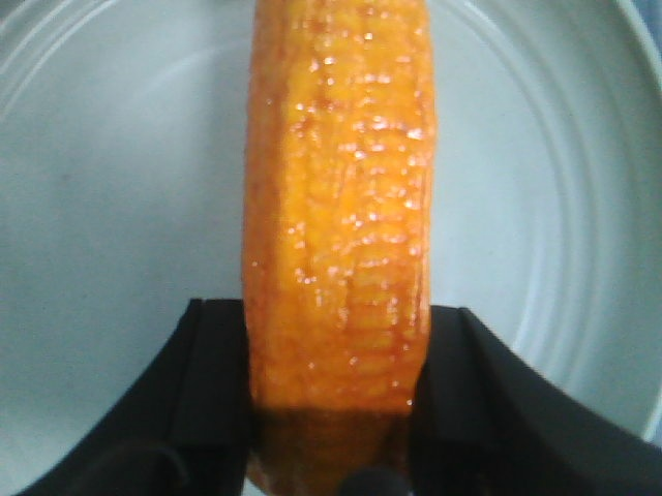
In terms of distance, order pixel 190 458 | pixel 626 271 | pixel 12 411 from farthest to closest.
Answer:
pixel 626 271
pixel 12 411
pixel 190 458

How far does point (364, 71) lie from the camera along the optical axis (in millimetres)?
89

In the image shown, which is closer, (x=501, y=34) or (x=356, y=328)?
(x=356, y=328)

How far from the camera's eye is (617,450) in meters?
0.066

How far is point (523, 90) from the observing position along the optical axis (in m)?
0.141

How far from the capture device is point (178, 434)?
0.244 feet

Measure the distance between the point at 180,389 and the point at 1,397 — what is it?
0.063 meters

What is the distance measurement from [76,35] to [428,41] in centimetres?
7.8

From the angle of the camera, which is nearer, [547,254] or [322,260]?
[322,260]

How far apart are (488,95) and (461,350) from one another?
7.7 cm

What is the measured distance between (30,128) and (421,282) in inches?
3.65

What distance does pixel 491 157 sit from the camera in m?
0.144

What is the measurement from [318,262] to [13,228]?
0.250 ft

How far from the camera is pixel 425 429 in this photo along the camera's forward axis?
0.084 meters

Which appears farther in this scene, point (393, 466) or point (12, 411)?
point (12, 411)

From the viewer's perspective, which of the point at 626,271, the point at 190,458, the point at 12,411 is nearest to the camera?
the point at 190,458

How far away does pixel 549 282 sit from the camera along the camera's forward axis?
146 mm

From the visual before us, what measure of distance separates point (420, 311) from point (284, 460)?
0.116 ft

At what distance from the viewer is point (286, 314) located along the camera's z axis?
0.086m

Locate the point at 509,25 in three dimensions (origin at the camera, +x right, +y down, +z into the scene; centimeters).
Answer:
(4.7, -5.3, 13.6)

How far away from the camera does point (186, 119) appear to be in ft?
0.409

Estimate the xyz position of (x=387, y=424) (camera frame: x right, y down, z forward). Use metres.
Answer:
(0.010, 0.035, 0.091)

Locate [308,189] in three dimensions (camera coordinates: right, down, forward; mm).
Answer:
(-4, -6, 86)
